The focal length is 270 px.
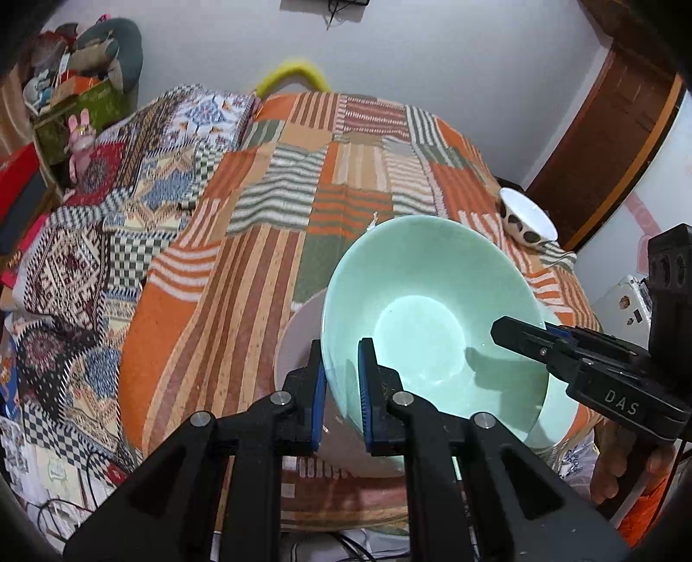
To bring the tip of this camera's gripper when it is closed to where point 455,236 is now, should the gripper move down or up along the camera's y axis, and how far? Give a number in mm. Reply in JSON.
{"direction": "up", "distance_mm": 61}

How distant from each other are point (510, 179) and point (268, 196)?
243.4 cm

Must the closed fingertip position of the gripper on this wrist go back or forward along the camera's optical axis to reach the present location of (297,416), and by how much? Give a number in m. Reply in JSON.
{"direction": "back", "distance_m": 0.058}

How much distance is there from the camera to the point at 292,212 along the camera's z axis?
13.15 inches

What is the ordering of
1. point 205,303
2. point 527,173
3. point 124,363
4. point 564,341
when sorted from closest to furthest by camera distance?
point 564,341 → point 124,363 → point 205,303 → point 527,173

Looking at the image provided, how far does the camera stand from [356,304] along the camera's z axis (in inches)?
5.42

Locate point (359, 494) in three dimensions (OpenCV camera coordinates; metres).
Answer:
(0.010, 0.162, 0.153)

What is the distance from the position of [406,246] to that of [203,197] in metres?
0.40

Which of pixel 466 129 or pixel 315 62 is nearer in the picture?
pixel 315 62

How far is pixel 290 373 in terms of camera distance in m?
0.09

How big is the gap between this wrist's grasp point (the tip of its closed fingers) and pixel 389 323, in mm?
38

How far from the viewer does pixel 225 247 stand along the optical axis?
12.31 inches

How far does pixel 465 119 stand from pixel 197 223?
1808 mm

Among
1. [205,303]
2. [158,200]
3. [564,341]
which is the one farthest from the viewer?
[158,200]

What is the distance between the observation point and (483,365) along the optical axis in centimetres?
15.4

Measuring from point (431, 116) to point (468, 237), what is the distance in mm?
748

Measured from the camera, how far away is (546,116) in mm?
1381

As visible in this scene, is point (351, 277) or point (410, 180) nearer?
point (351, 277)

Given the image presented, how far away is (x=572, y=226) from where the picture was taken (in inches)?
59.24

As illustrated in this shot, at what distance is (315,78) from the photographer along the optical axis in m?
1.10

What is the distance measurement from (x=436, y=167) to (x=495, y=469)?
21.89 inches

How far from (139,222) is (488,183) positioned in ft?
2.59

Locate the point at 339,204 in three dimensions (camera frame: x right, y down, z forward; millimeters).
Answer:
(-11, -105, 361)

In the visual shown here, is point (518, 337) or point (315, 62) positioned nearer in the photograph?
point (518, 337)

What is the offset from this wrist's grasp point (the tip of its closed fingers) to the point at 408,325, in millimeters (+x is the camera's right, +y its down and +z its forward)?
(39, -7, 30)

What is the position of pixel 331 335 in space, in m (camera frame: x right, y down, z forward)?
(-0.006, 0.023, 0.108)

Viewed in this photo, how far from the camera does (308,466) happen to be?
163 mm
